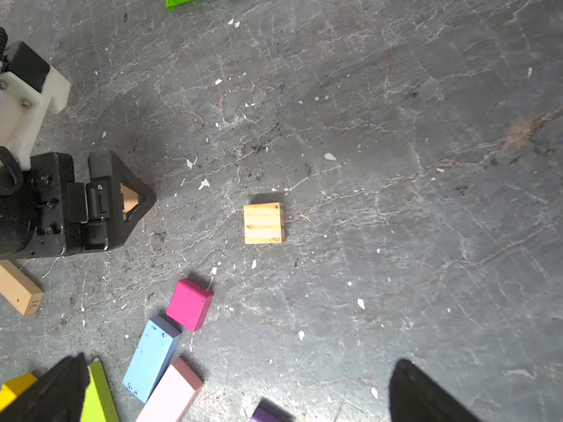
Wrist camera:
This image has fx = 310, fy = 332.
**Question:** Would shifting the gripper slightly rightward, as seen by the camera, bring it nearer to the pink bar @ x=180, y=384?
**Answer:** No

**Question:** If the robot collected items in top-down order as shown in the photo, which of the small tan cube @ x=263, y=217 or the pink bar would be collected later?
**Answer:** The pink bar

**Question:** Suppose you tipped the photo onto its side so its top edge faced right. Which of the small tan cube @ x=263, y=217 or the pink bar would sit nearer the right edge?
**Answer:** The small tan cube

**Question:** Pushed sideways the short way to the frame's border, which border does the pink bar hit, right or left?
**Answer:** Left

